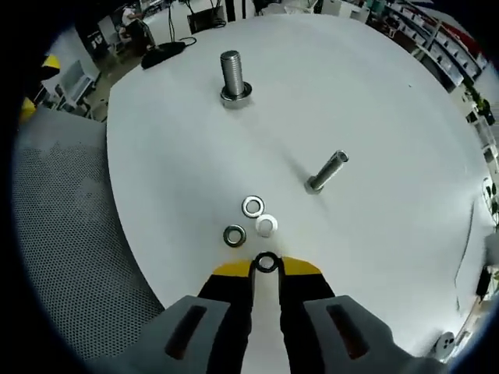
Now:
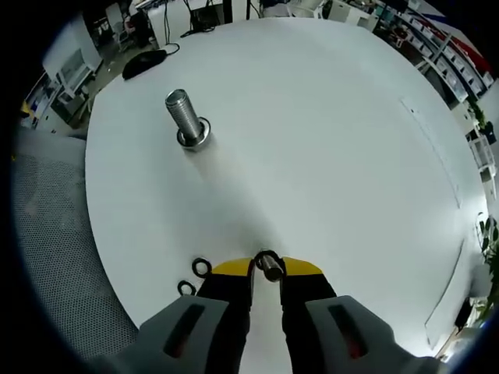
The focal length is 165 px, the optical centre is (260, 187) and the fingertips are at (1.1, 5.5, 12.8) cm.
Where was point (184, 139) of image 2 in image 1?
[226, 95]
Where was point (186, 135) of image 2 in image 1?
[229, 92]
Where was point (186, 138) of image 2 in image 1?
[228, 94]
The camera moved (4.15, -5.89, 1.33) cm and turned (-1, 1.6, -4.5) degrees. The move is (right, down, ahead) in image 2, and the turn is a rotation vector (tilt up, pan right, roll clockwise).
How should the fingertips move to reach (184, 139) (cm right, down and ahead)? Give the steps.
In image 1: (226, 95)
Lens distortion: too large to triangulate
Estimated depth ≈ 14.6 cm
Right of the camera ≈ -7.5 cm
Down from the camera ≈ -4.8 cm
Offset = (right, down, depth) - fingertips = (-7.5, -4.8, 14.6) - (1.1, 5.5, 12.8) = (-8.6, -10.3, 1.8) cm
Would the fingertips close on that exact spot? no
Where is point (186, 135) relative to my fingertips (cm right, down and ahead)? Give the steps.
In image 1: (229, 92)
Lens distortion: too large to triangulate
Estimated depth ≈ 14.0 cm
Right of the camera ≈ -7.0 cm
Down from the camera ≈ -4.9 cm
Offset = (right, down, depth) - fingertips = (-7.0, -4.9, 14.0) - (1.1, 5.5, 12.8) = (-8.1, -10.4, 1.2) cm
Would the fingertips close on that exact spot? no
